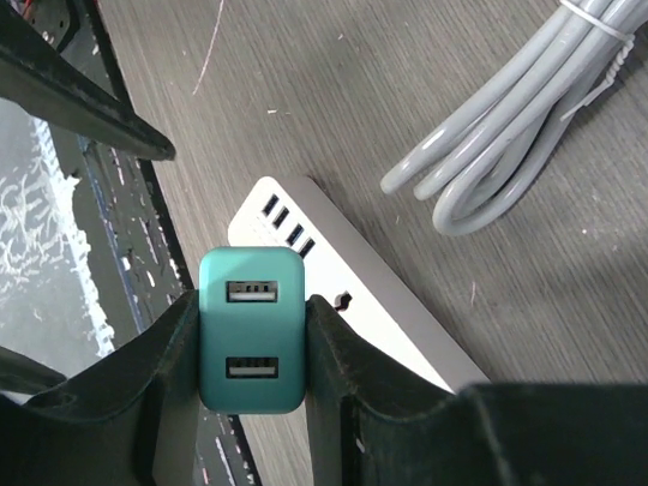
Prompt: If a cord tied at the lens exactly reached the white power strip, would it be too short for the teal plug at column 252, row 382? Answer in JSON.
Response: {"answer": "no"}

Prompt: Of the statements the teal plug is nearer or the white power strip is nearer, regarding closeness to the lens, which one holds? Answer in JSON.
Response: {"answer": "the teal plug is nearer"}

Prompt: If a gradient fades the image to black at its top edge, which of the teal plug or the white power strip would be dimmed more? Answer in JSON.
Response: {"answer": "the white power strip"}

